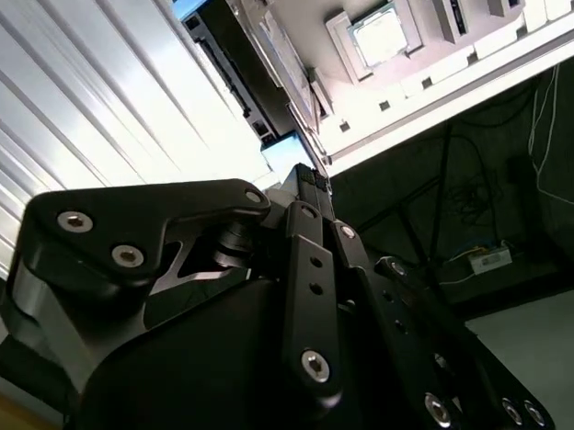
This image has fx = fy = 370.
If I'm looking through this camera, how far away is the spot at pixel (154, 53)? [centimetres] Tell me briefly.
Answer:
Somewhere near 30.5 cm.
Estimate how far from the lens the spot at pixel (361, 75) is. [centimetres] Tell me briefly.
Answer:
Somewhere near 29.9 cm.
I'm wondering how far the spot at pixel (321, 33) is from the spot at pixel (312, 391). [centimetres] Tell me briefly.
Answer:
Estimated: 28.8 cm.
Compared with the spot at pixel (321, 33), is the spot at pixel (429, 110) farther from the camera? Return a boolean.
Answer:
True
How far is the spot at pixel (228, 218) from the spot at pixel (429, 110)? [centimetres] Tell me briefly.
Answer:
Around 28.8 cm.
Estimate the distance between the camera and the spot at pixel (312, 391). [centimetres] Answer in a sentence.
Answer:
The depth is 6.0 cm.
Which is at a greater distance from the camera, the spot at pixel (228, 218) or the spot at pixel (224, 163)? Tell me briefly.
Answer:
The spot at pixel (224, 163), I'd say.
